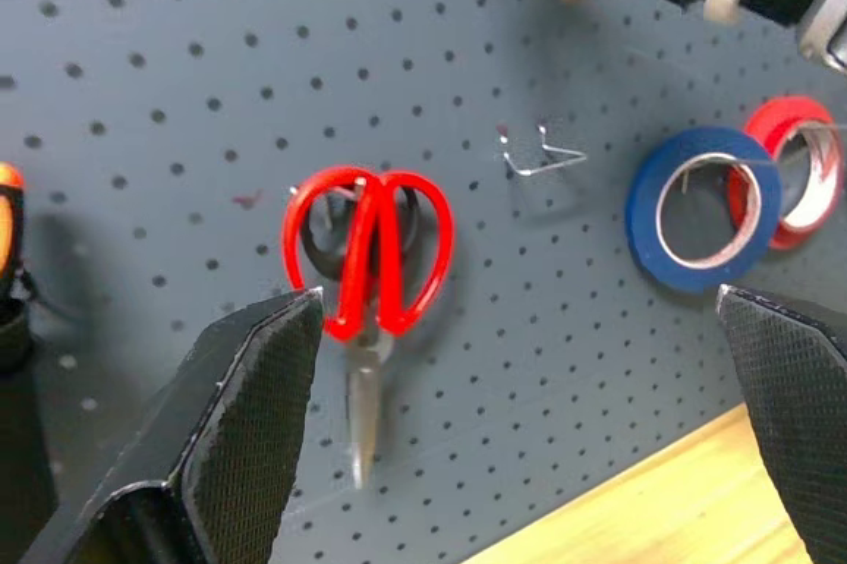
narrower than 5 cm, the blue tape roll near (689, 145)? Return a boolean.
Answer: false
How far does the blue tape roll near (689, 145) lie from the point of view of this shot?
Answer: 37.0 cm
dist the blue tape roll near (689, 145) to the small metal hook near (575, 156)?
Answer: 7.9 cm
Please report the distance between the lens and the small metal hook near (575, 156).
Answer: 35.6 cm
